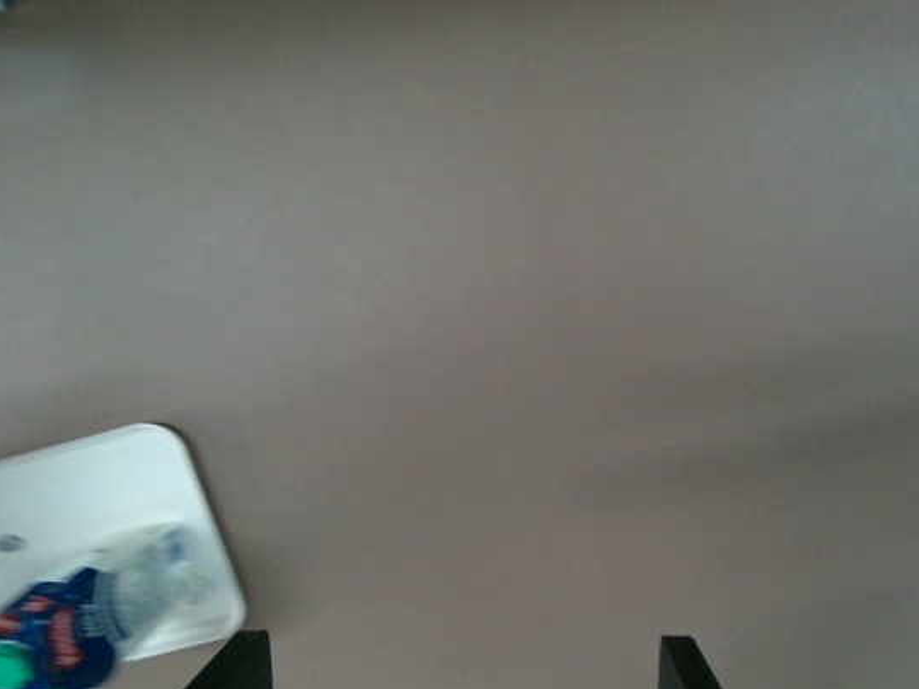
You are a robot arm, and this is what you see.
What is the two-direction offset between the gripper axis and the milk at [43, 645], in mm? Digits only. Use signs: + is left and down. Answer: [312, 133]
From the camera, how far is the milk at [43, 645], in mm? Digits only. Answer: 449
